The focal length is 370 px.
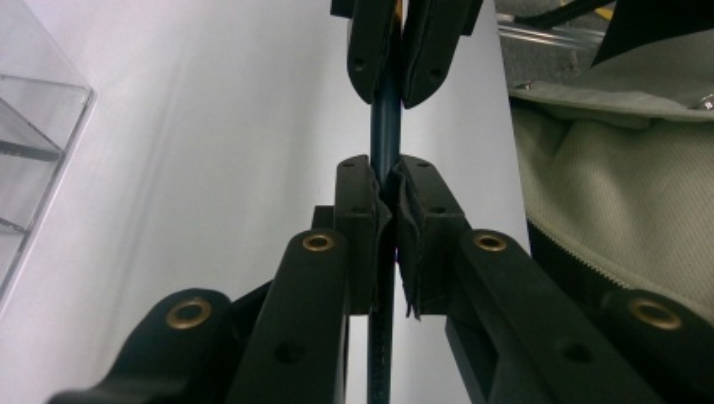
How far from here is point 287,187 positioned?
0.189 m

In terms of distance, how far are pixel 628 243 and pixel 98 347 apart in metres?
0.278

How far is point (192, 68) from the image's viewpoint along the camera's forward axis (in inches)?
8.33

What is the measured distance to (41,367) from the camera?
14.5 centimetres

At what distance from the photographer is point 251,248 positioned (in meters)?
0.174

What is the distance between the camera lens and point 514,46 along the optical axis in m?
1.137

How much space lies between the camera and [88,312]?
15.5cm

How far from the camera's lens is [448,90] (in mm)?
228

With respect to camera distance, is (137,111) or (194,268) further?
(137,111)

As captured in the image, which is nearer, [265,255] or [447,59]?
[447,59]

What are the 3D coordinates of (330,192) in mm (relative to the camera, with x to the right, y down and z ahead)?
(-14, -5, 191)

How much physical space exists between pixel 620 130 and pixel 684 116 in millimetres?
51

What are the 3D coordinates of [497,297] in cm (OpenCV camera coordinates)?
(2.1, 1.4, 5.5)

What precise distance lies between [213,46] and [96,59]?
6.4 cm

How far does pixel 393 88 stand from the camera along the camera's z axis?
9.6cm

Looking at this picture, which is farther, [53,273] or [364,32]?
[53,273]

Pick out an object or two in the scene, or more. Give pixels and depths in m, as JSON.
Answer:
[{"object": "dark pen", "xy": [386, 127], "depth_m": 0.091}]

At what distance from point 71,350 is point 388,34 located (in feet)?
0.563
